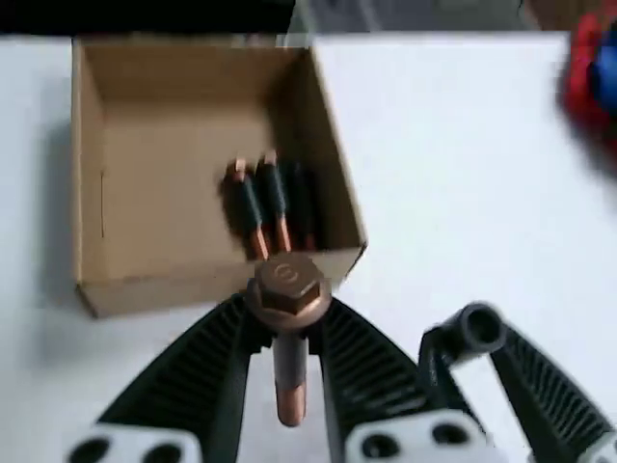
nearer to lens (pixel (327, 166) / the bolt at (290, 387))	the bolt at (290, 387)
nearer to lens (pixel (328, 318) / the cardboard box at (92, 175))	pixel (328, 318)
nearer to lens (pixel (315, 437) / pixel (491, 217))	pixel (315, 437)
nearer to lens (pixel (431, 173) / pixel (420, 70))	pixel (431, 173)
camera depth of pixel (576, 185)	14.9 inches
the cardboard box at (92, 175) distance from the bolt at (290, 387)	7.6 inches
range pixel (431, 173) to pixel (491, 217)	2.3 inches
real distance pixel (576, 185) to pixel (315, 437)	12.1 inches
